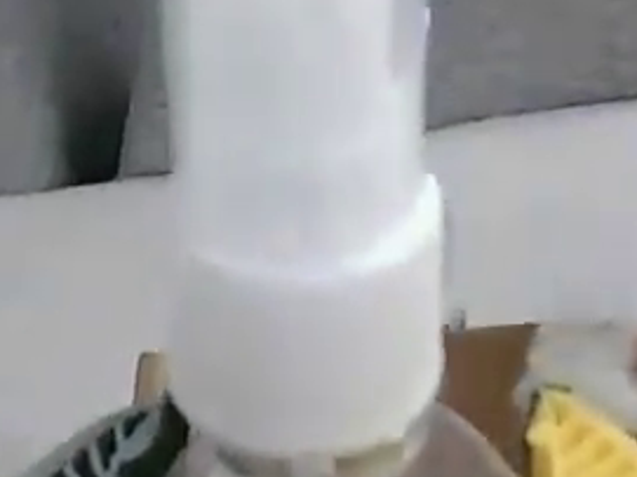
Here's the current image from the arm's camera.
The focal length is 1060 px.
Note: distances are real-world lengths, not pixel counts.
Give me the direct distance from the spot at pixel (x=499, y=212) to the spot at pixel (x=22, y=301). Round it. Answer: Approx. 17 cm.
How far apart, point to point, are the spot at pixel (x=74, y=50) and the spot at pixel (x=139, y=151)? Round it. Answer: Approx. 5 cm.
Depth of the spot at pixel (x=90, y=172) from the viewer? Round it. Answer: Approx. 40 cm.
